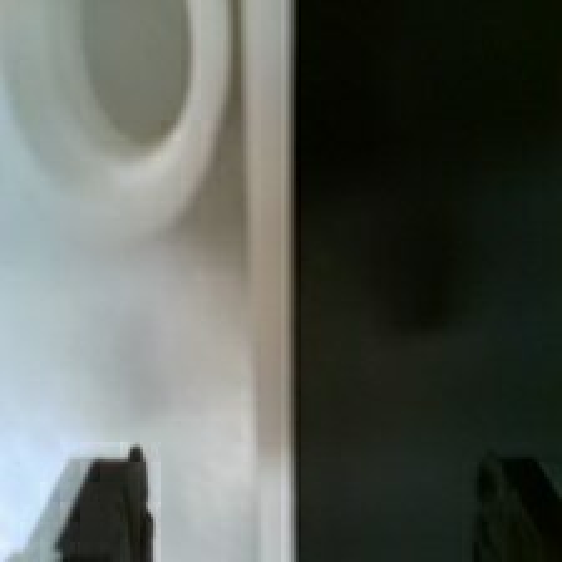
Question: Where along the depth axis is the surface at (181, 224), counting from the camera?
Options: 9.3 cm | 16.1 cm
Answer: 9.3 cm

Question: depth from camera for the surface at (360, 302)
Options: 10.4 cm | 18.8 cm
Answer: 10.4 cm

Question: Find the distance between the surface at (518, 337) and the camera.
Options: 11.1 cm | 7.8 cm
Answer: 11.1 cm

